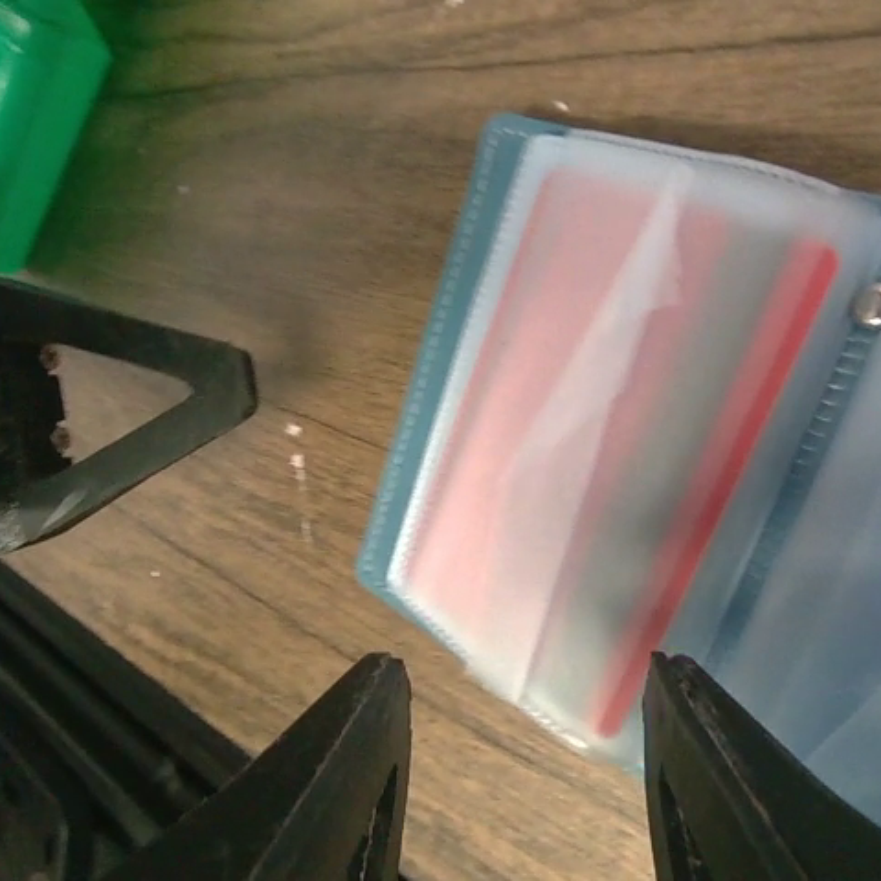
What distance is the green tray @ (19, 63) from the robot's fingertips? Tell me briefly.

Something like 9.2 inches.

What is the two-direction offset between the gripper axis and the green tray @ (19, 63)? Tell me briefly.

Move 5.9 inches to the left and 3.3 inches up.

